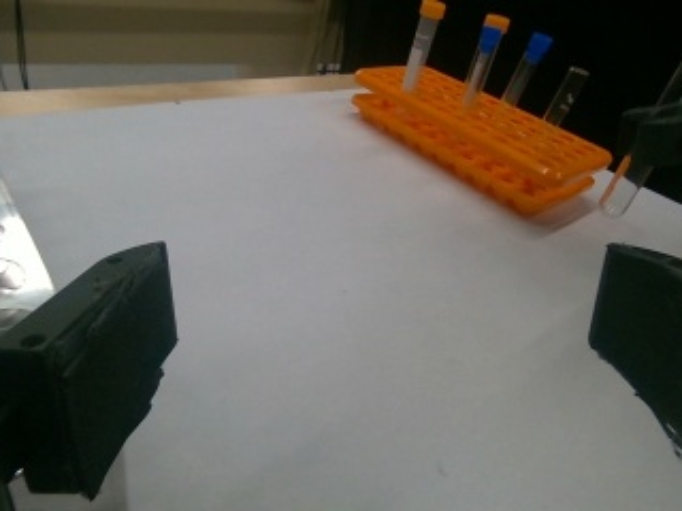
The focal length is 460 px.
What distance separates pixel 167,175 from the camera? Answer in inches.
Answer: About 13.2 inches.
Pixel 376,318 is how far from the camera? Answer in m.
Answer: About 0.263 meters.
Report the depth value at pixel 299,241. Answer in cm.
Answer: About 30.5 centimeters.
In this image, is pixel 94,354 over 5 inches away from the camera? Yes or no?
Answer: No.
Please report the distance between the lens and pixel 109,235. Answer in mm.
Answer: About 268 millimeters.
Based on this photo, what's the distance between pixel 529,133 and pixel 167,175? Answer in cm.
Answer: About 32.6 centimeters.
